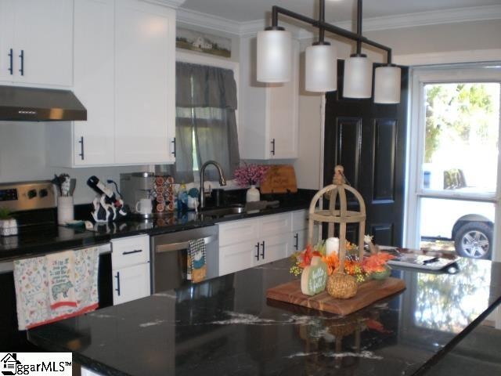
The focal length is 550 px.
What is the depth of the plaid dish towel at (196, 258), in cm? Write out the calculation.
Edge pixels: (196, 239), (196, 283)
Real span ≈ 30.7 cm
Span in pixels = 283 - 239 = 44 px
Depth = focal length · real span / span in pixels = 550 · 30.7 / 44 = 383.8 cm
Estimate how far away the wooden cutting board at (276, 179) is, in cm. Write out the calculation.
Edge pixels: (259, 185), (297, 185)
Real span ≈ 36.3 cm
Span in pixels = 297 - 259 = 38 px
Depth = focal length · real span / span in pixels = 550 · 36.3 / 38 = 525.4 cm
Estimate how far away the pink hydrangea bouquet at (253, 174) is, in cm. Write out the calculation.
Edge pixels: (234, 173), (265, 172)
Real span ≈ 28.7 cm
Span in pixels = √((265 - 234)² + (173 - 172)²) = 31 px
Depth = focal length · real span / span in pixels = 550 · 28.7 / 31 = 509.2 cm
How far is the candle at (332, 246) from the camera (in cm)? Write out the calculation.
Edge pixels: (331, 237), (331, 254)
Real span ≈ 7.3 cm
Span in pixels = 254 - 237 = 17 px
Depth = focal length · real span / span in pixels = 550 · 7.3 / 17 = 236.2 cm
